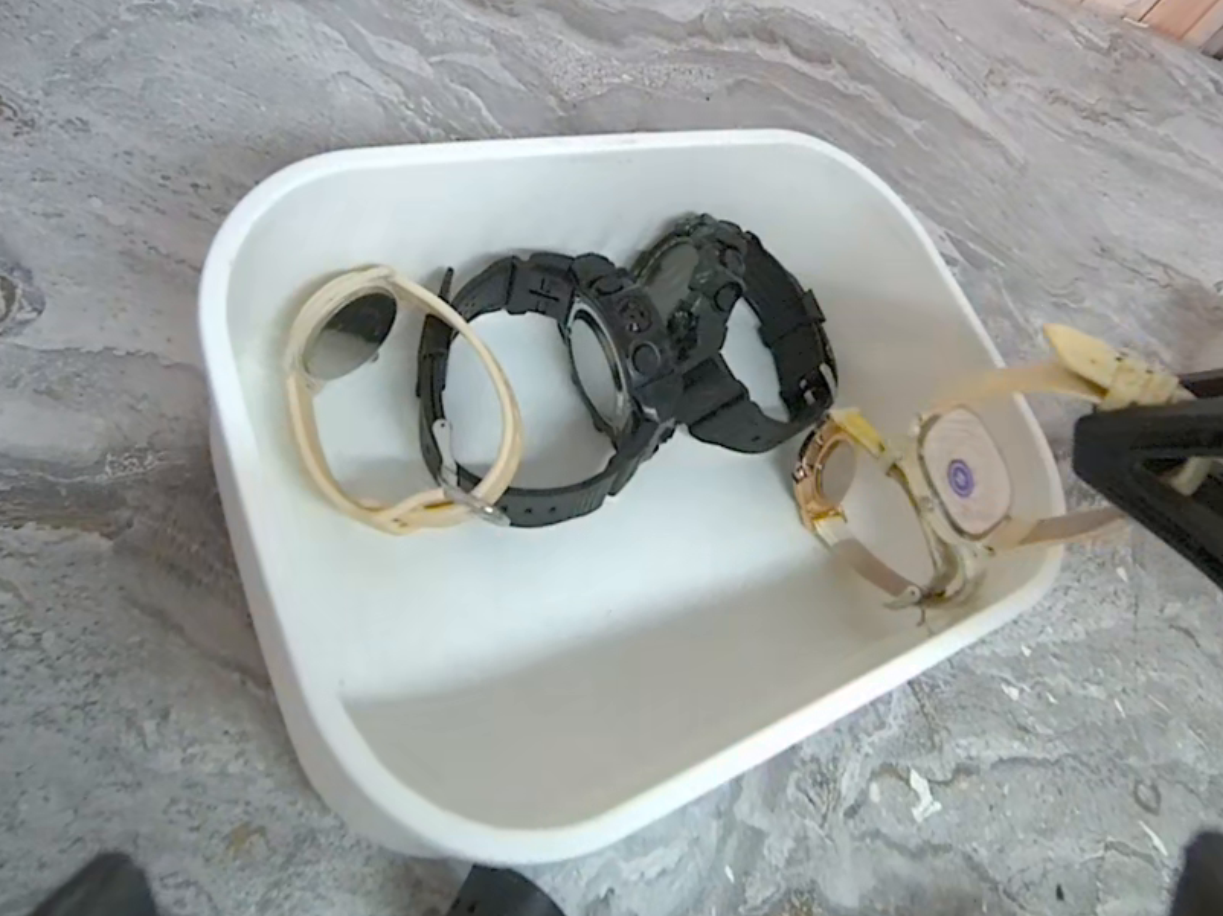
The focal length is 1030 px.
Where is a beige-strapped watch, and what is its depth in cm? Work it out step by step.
Pixel: (339, 334)
Opposite edges: (381, 265), (422, 529)
Size in pixels = sqrt((422 - 381)^2 + (529 - 265)^2) = 267 px
True size ≈ 6.9 cm
Distance from the camera = focal length * true size / size in pixels = 1030 * 6.9 / 267 = 26.6 cm
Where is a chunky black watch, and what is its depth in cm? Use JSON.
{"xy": [542, 282], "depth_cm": 30.5}
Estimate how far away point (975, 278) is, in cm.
47.2
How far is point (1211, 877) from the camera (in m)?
0.089
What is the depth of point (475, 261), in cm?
30.4
